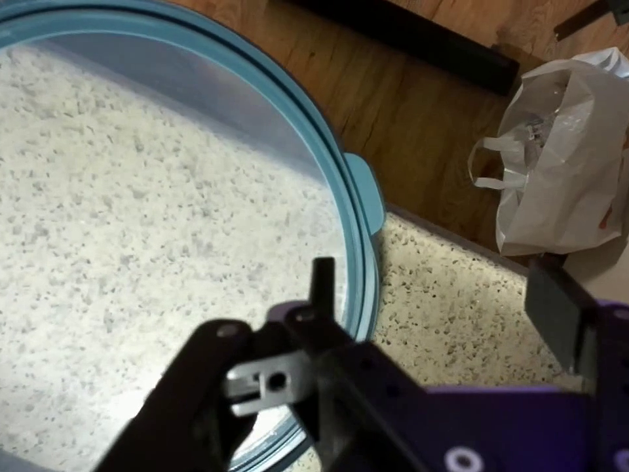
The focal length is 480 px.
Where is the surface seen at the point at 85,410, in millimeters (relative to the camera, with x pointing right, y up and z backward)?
(-135, -103, -294)

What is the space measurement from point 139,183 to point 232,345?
19.5 centimetres

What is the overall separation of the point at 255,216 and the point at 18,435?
19.0 centimetres

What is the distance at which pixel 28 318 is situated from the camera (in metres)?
0.287

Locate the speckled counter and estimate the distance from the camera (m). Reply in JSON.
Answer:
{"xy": [459, 308], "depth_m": 0.289}

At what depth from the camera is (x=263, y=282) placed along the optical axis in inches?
11.27

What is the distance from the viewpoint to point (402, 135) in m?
1.110

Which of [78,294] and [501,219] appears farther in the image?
[501,219]

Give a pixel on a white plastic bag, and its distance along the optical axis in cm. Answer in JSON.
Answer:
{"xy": [571, 157], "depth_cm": 81.7}

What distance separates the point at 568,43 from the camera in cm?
109.3

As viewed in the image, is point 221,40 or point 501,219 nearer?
point 221,40

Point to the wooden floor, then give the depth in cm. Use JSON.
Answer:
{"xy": [410, 118], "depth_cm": 110.6}

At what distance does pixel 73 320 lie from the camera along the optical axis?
288 mm

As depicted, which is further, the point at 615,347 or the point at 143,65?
the point at 143,65

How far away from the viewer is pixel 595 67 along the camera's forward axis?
2.648 feet

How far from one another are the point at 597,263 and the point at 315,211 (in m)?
0.868

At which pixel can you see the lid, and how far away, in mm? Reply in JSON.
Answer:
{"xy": [122, 230], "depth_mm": 282}

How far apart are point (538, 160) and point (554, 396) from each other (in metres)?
0.864

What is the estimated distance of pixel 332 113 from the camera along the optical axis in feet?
3.610

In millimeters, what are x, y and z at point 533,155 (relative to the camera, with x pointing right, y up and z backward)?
(430, 158, -920)

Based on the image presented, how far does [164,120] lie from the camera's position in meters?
0.275
